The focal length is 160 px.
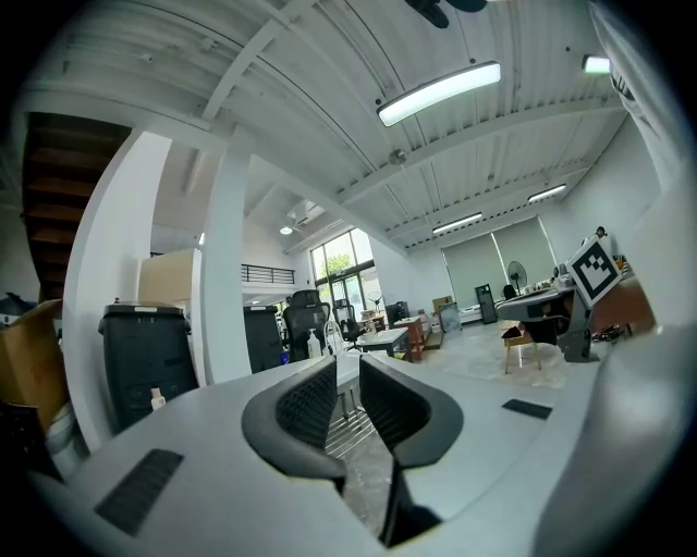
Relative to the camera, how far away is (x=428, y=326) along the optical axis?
444.3 cm

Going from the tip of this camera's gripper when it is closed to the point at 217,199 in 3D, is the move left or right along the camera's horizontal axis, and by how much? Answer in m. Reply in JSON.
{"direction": "left", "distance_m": 0.860}

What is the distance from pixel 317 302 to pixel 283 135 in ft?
5.896

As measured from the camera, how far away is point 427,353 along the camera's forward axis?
3.155 meters

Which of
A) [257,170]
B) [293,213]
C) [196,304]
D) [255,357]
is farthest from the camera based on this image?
[293,213]

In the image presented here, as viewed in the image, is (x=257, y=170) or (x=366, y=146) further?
(x=366, y=146)

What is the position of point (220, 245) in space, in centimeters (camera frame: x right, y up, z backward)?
(-76.0, 19.2, -82.1)

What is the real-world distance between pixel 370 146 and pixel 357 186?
0.613 m

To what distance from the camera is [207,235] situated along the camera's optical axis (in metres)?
0.773

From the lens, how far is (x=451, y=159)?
1926 mm

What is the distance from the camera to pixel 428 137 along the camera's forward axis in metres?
1.592

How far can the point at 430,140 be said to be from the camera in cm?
164.3

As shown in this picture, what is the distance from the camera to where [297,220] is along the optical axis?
20.741 ft

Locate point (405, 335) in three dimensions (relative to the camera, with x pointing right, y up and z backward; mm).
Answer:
(783, -806, -2151)

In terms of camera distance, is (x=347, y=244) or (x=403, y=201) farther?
(x=347, y=244)

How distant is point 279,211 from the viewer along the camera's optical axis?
6689mm

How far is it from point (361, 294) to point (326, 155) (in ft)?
17.954

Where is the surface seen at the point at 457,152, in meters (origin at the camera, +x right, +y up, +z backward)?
(1.584, 1.827, -1.798)

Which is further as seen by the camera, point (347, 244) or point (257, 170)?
point (347, 244)

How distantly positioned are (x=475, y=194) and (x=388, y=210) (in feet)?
6.704

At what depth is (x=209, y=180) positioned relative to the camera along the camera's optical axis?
3951 millimetres

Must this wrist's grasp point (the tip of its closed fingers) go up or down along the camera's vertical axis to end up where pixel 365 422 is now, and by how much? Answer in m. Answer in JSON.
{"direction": "down", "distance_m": 1.131}

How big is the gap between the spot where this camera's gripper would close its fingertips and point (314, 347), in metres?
1.230

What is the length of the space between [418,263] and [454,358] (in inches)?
139.90

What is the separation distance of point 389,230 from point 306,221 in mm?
4610

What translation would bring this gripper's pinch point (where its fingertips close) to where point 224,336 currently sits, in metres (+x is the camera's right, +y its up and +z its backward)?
(-0.666, -0.260, -0.615)

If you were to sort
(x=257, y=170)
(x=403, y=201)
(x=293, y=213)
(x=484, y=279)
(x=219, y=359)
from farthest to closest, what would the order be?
(x=293, y=213) → (x=484, y=279) → (x=403, y=201) → (x=257, y=170) → (x=219, y=359)
